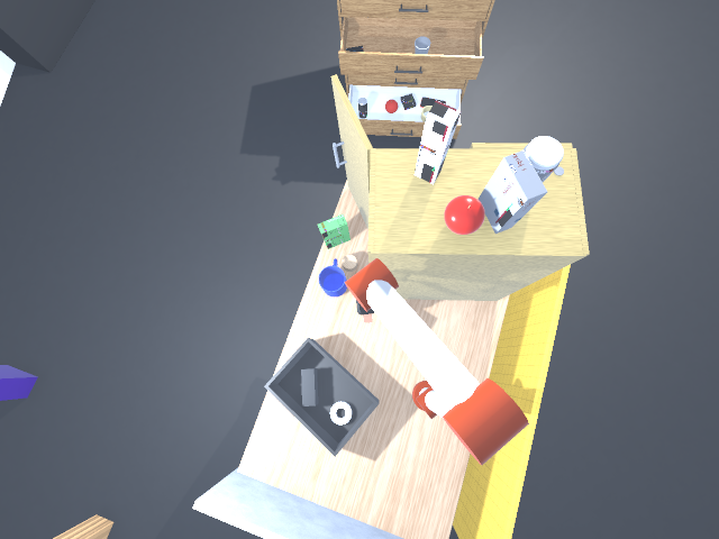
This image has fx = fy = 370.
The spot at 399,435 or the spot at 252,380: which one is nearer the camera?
the spot at 399,435
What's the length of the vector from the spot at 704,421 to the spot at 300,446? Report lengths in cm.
roughly 201 cm
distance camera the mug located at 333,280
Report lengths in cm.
roughly 135 cm
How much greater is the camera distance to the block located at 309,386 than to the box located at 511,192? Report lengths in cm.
roughly 56 cm
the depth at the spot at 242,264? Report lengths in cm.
roughly 214 cm
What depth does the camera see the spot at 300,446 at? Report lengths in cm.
roughly 122 cm
